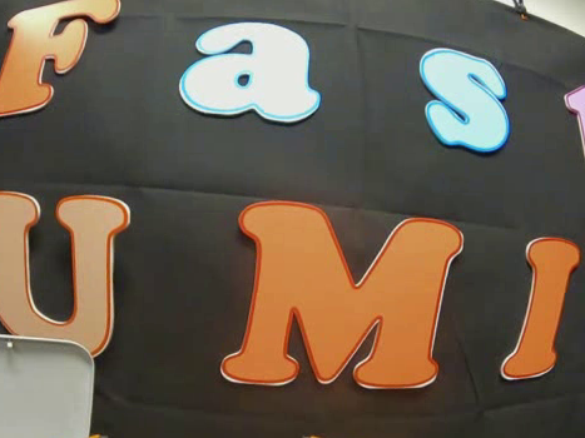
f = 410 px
Nearer to camera: the surface at (115, 369), or the surface at (13, 417)?
(A) the surface at (115, 369)
(B) the surface at (13, 417)
(B) the surface at (13, 417)

What's the camera's distance to the surface at (476, 287)?
(A) 0.110 metres
(B) 0.355 metres
(C) 0.637 metres
(D) 0.198 metres
(C) 0.637 metres

So how far away from us is the surface at (238, 185) in this picture?
(A) 0.640 metres
(B) 0.901 metres
(A) 0.640 metres

Where along the depth axis is the surface at (371, 309), counting from the camera?
(A) 0.620 metres
(B) 1.289 metres
(C) 2.680 metres
(D) 5.571 metres
(A) 0.620 metres

What distance is the surface at (3, 8) from the camera at?
(A) 1.010 metres
(B) 0.680 metres
(C) 1.500 metres
(D) 2.228 metres
(B) 0.680 metres

Can you measure the surface at (238, 185) to the surface at (115, 369)?
(A) 0.414 metres
(B) 0.817 metres
(C) 0.581 metres
(D) 1.147 metres
(A) 0.414 metres

